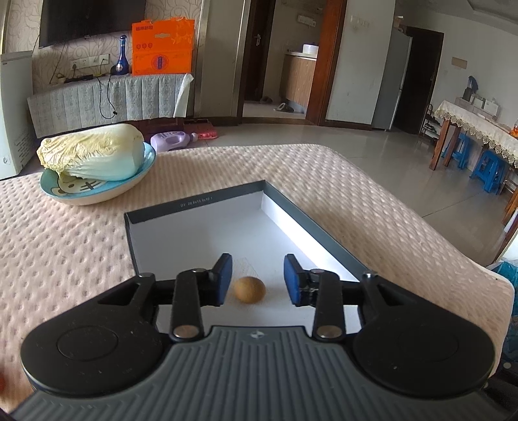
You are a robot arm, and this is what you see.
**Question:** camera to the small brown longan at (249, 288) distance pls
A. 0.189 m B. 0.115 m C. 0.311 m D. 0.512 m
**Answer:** A

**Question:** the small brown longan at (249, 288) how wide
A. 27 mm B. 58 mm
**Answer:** A

